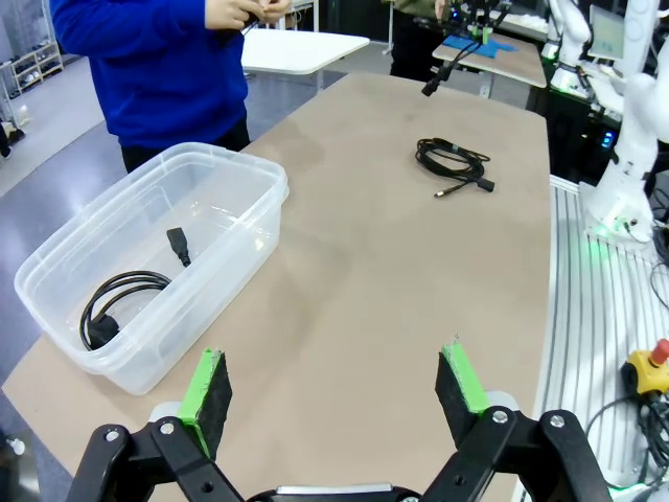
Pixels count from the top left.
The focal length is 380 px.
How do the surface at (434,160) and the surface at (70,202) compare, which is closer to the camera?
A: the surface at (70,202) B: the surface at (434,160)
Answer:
B: the surface at (434,160)
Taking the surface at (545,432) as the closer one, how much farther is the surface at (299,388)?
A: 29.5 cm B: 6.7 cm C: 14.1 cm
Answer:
A: 29.5 cm
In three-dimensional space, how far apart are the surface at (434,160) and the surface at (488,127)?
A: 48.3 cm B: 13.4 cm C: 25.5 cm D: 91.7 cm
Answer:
C: 25.5 cm
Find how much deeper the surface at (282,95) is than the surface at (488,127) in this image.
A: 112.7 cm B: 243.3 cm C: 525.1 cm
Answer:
B: 243.3 cm
